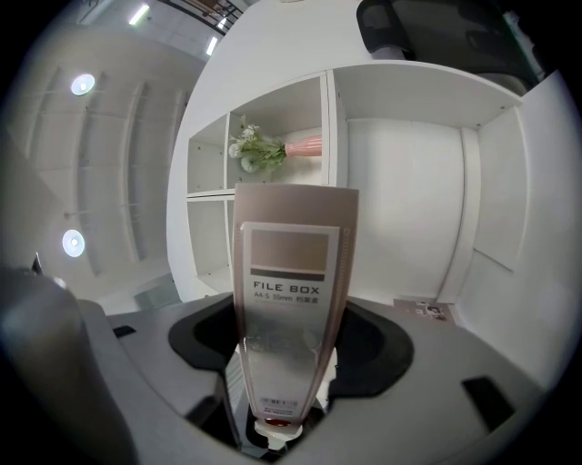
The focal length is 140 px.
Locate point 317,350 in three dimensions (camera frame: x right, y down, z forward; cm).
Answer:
(1.7, 7.4, 6.7)

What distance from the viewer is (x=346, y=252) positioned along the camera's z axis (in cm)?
6.4

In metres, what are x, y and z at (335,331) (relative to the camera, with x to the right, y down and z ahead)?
(0.026, 0.059, 0.066)

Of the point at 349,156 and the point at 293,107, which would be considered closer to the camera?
the point at 293,107

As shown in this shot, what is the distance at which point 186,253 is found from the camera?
4.326 ft

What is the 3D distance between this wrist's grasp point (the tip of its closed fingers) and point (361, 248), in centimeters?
45.7

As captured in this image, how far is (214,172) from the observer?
0.64 m

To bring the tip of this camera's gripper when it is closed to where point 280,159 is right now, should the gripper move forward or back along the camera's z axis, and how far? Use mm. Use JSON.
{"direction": "forward", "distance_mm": 281}

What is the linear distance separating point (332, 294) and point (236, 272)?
51mm

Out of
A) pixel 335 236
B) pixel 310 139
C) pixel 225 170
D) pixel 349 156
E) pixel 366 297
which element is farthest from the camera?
pixel 366 297

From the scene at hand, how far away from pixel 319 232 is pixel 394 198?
18.92 inches

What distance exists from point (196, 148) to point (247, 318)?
762 millimetres

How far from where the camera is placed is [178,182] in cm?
116.6

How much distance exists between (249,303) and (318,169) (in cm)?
51.9

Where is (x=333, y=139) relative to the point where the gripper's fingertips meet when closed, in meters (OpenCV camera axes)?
(0.092, -0.230, 0.128)

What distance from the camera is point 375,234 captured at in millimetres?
442

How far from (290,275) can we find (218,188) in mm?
770

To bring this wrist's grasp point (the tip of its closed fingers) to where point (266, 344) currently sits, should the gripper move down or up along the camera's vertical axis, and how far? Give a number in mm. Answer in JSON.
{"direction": "down", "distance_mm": 18}

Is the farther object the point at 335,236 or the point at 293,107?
the point at 293,107

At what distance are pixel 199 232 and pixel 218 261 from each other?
8.27 inches

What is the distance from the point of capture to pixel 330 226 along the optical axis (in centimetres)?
6.4

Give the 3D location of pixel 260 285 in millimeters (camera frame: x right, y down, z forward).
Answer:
(-15, 29, 67)

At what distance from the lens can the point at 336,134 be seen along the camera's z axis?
0.756ft

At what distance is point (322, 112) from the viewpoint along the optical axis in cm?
23.0

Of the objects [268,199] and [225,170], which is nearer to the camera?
[268,199]

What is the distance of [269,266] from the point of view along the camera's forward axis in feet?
0.22

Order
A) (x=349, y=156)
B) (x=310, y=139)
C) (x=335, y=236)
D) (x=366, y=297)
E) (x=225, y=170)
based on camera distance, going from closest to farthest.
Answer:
(x=335, y=236) < (x=310, y=139) < (x=225, y=170) < (x=349, y=156) < (x=366, y=297)
